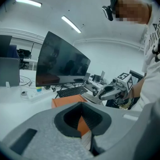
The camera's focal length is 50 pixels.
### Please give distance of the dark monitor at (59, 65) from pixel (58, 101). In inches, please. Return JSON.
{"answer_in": 10}

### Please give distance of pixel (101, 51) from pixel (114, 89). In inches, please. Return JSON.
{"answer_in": 114}

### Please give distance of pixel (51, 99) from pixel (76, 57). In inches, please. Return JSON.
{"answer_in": 18}

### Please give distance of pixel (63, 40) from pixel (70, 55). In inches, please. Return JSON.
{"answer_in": 6}

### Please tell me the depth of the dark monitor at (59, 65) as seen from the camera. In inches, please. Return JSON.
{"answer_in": 14}

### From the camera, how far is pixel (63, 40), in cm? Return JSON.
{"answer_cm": 27}

